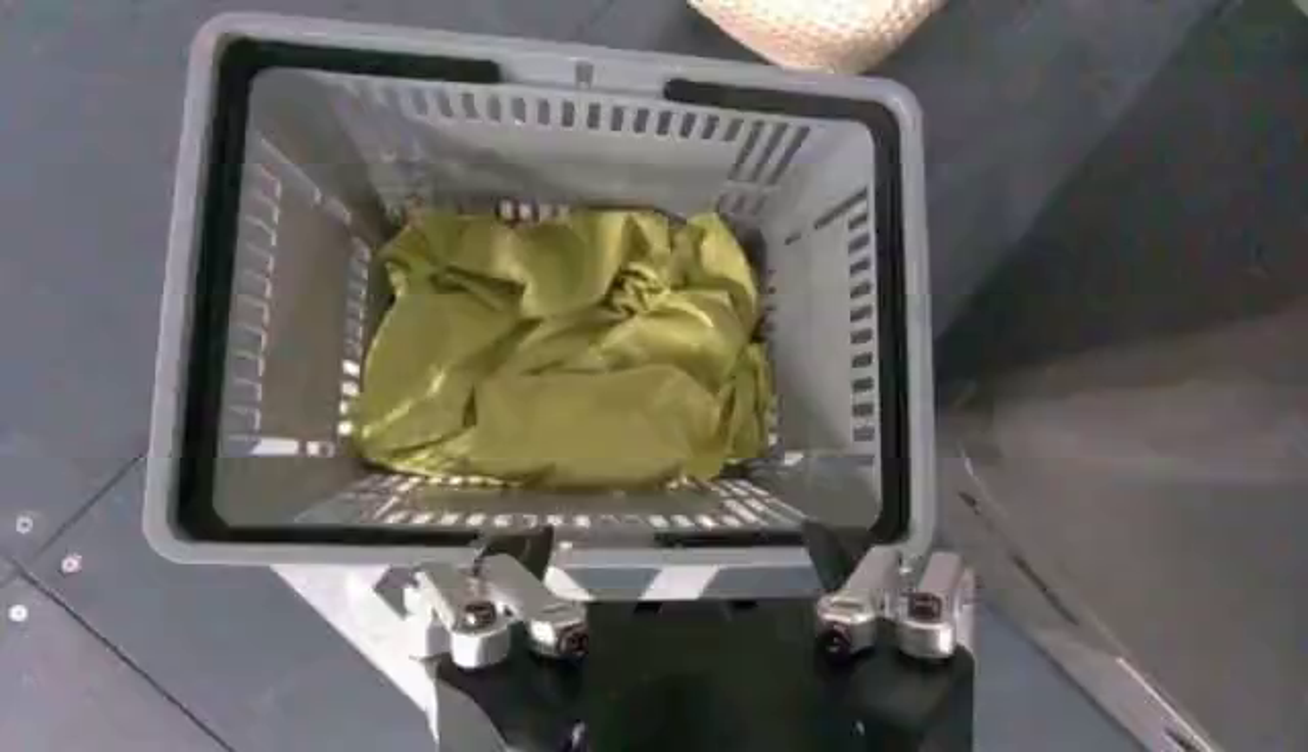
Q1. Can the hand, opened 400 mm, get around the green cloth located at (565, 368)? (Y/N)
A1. Y

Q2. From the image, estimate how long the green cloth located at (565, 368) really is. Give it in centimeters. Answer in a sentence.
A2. The real-world length of the green cloth located at (565, 368) comes to approximately 29.7 cm.

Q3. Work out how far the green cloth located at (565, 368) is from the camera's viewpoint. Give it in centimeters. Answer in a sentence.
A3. In this image, the depth of the green cloth located at (565, 368) is roughly 51.3 cm.

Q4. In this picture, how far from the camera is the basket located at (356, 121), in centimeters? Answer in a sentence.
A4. The camera is separated from the basket located at (356, 121) by 43.2 cm.

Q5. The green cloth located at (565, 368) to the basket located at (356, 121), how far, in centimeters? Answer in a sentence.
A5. The actual distance between the green cloth located at (565, 368) and the basket located at (356, 121) is close to 21.6 cm.

